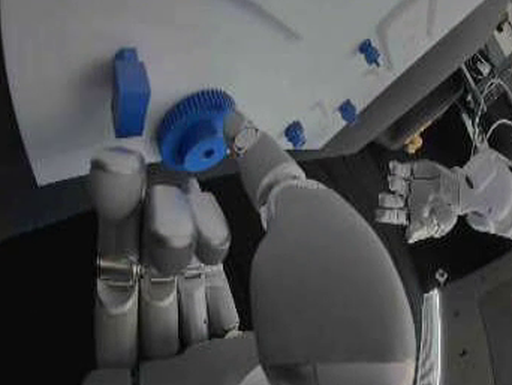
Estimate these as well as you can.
how long is the blue block at (130, 84) actually, not in the image
(in m) No need to be exact.
0.03 m end to end.
Could you tell me how far apart the blue toothed knob at (190, 137) and the blue block at (130, 84) really are? (in m) No need to be exact.
Close to 0.06 m.
From where this photo was taken, how far away is the blue block at (130, 84)? (in m) No need to be exact.
Maybe 0.06 m.
